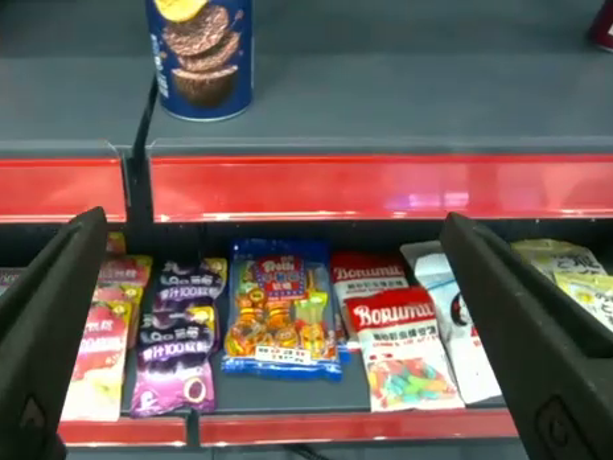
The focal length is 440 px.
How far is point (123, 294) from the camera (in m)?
0.654
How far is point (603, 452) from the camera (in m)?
0.069
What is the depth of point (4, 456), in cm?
6.2
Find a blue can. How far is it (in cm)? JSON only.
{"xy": [200, 28], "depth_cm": 24.5}
